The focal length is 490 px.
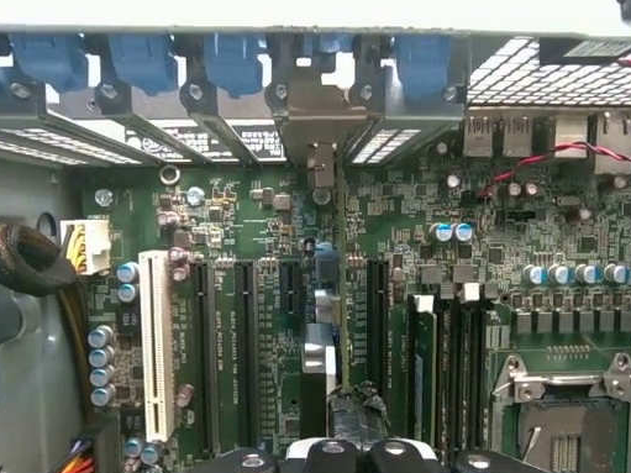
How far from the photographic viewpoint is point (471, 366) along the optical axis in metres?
0.228

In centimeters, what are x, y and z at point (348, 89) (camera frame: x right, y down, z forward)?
(0.8, -3.5, 11.9)

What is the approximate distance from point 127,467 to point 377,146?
0.595 ft

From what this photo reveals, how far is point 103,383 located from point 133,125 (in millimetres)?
138

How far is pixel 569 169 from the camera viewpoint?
225 millimetres

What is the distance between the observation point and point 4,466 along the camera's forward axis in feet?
0.574

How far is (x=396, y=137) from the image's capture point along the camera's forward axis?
0.147m

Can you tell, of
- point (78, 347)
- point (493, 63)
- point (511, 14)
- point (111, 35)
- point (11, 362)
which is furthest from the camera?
point (78, 347)

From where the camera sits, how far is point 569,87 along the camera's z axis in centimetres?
16.5

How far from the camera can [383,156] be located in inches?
7.58

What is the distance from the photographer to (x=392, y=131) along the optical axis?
13.9 centimetres

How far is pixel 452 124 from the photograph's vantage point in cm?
12.4

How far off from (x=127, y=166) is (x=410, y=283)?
0.139m

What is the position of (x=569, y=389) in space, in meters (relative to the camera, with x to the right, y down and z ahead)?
(0.124, 0.075, 0.229)

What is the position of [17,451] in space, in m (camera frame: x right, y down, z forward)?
(-0.114, 0.082, 0.183)

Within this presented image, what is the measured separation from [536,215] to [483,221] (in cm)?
2.6

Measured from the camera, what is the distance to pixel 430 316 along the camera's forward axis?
203 millimetres

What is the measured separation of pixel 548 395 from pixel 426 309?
0.082 m

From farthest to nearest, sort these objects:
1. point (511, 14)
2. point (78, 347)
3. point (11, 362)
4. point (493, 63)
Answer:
point (78, 347) > point (11, 362) > point (493, 63) > point (511, 14)

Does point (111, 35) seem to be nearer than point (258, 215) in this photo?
Yes

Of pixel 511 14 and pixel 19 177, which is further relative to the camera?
pixel 19 177

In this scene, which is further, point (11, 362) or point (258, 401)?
point (258, 401)
